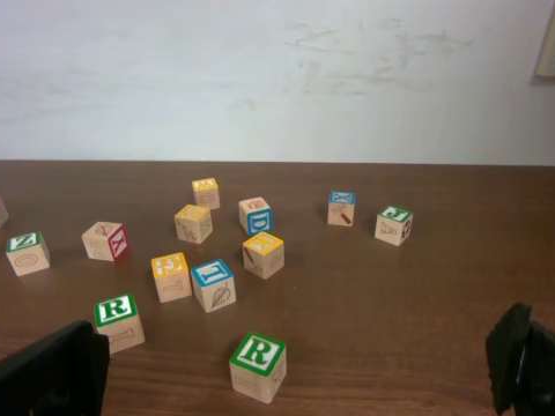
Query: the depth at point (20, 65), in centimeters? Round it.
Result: 58 cm or so.
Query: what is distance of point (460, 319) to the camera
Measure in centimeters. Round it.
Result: That's 32 cm.
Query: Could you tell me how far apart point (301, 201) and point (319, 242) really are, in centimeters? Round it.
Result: ~10 cm
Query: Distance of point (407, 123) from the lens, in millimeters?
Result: Maybe 586 mm.
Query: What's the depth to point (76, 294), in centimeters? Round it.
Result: Close to 36 cm.
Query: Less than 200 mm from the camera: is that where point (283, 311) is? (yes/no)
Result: No.
